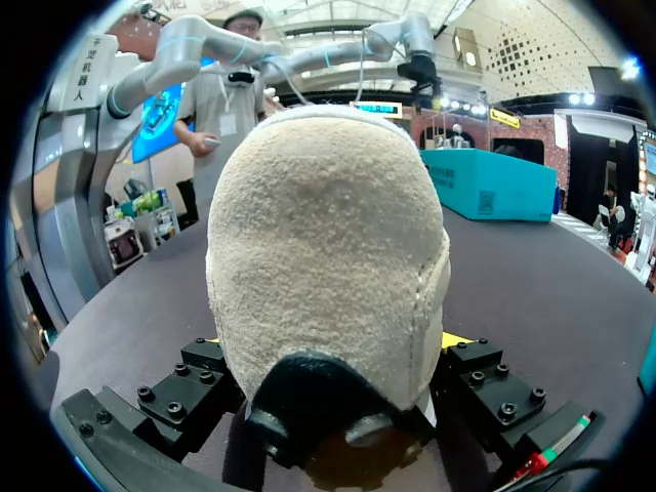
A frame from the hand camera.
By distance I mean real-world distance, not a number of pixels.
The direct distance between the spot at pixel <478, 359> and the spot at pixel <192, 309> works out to 219 millimeters.
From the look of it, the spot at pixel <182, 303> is 170 millimeters from the camera.
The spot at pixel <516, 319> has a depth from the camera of 129 millimeters.
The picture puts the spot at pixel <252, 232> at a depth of 49 millimeters.
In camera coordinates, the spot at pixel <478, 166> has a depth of 322 millimeters.
